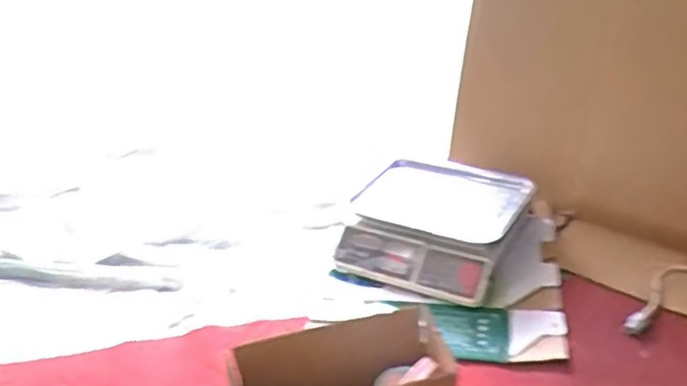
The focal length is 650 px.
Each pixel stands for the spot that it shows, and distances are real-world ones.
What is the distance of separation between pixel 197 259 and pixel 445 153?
2.156 feet

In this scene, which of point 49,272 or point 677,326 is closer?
point 677,326

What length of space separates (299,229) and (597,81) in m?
0.711

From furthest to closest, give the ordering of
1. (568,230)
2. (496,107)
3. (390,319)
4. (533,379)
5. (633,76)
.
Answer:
(496,107), (568,230), (633,76), (533,379), (390,319)

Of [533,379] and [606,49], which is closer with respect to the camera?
[533,379]

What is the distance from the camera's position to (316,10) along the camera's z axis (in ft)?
3.369

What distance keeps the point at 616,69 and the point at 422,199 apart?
0.475m

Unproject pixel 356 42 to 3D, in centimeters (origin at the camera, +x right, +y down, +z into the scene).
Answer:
(2.4, -28.7, 123.5)

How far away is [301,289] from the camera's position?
1.340m

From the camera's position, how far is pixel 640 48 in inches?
49.21

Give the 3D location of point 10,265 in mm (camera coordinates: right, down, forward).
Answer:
(-779, 169, 1512)

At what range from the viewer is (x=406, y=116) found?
5.048ft

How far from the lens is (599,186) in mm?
1412

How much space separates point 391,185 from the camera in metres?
1.441

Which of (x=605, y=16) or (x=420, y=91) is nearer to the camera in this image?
(x=605, y=16)

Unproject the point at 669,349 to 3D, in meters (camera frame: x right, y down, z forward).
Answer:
(0.546, 0.262, 1.081)

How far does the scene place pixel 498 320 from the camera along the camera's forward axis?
118.3 centimetres

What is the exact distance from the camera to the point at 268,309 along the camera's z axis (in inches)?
51.12

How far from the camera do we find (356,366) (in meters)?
0.897

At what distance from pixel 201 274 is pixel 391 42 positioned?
62.9 centimetres

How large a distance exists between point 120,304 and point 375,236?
1.867ft

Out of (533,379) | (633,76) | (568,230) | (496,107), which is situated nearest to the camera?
(533,379)

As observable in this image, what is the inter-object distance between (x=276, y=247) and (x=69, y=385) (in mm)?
472
